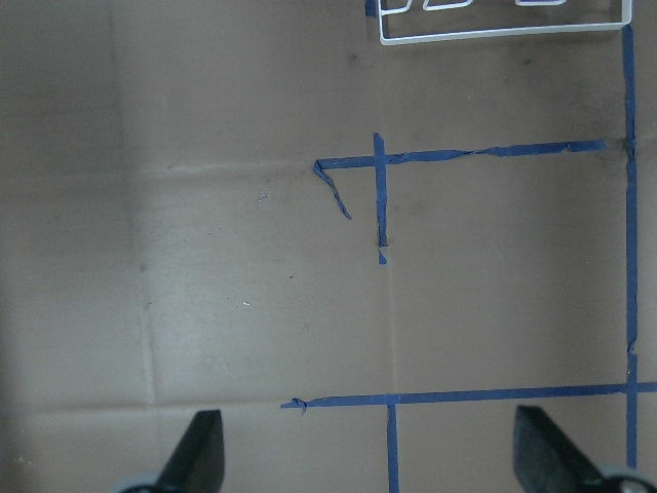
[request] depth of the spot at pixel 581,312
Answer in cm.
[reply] 46.7 centimetres
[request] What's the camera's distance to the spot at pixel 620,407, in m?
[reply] 0.474 metres
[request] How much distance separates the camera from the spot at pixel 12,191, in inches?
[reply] 18.9 inches
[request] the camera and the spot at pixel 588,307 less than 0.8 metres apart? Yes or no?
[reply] yes
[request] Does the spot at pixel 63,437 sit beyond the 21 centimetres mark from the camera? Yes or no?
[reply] yes
